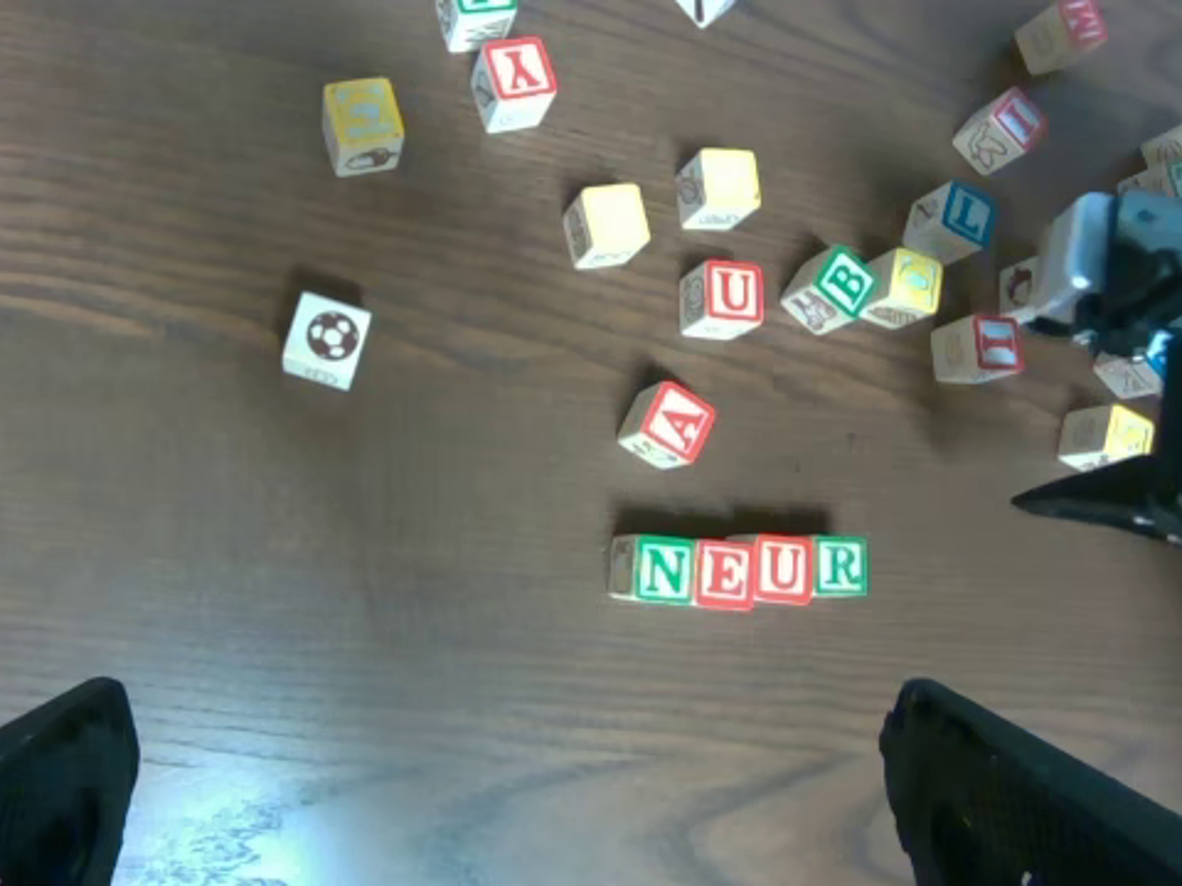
If you slide a card upward over the picture from the bottom, which of the yellow-faced cube at (363, 124) or the patterned cube at (725, 284) disappears sooner? -> the patterned cube
Reading the picture like a line of English text, which of the patterned cube at (725, 284) or the yellow-faced cube at (363, 124) would you reach first? -> the yellow-faced cube
Suppose the patterned cube at (725, 284) stays put and the yellow-faced cube at (363, 124) gets nudged away from it. Seen from the camera, does the yellow-faced cube at (363, 124) slide left or right? -> left
